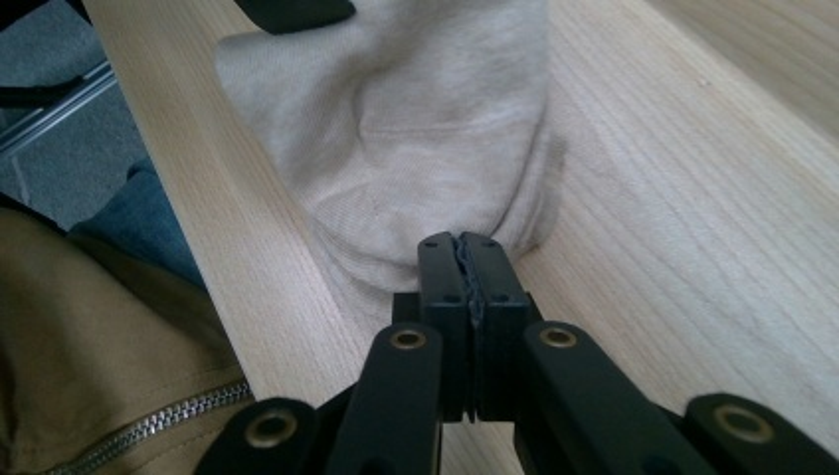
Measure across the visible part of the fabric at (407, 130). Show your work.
Physical size ~ 8.3 cm
Edges: (290, 189), (546, 61)
Apparent size = sqrt((546 - 290)**2 + (189 - 61)**2) = 286 px
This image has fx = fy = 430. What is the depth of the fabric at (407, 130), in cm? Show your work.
Depth = focal length * physical size / apparent size = 430 * 8.3 / 286 = 12.5 cm
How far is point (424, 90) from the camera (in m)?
0.121
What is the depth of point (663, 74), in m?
0.128
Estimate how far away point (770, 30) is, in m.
0.125
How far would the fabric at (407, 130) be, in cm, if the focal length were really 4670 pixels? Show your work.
Depth = focal length * physical size / apparent size = 4670 * 8.3 / 286 = 135.5 cm
